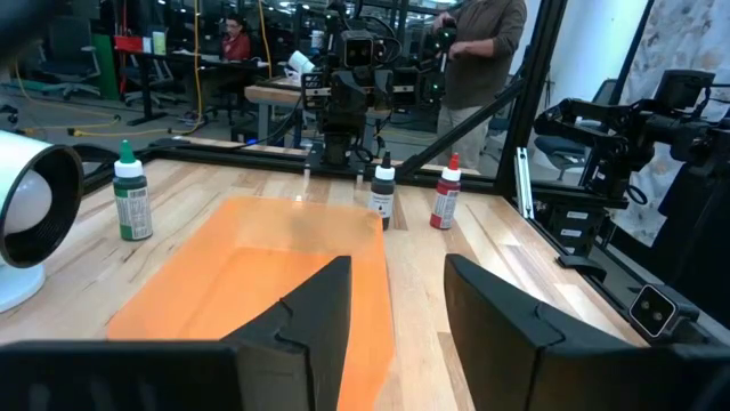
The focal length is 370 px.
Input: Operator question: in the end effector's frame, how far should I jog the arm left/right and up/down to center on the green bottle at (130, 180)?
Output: Left 296 millimeters and down 63 millimeters.
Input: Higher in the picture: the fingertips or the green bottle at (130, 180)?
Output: The green bottle at (130, 180).
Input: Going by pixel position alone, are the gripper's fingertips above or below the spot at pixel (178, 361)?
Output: Above.
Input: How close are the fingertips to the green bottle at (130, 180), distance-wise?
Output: Roughly 446 millimeters.
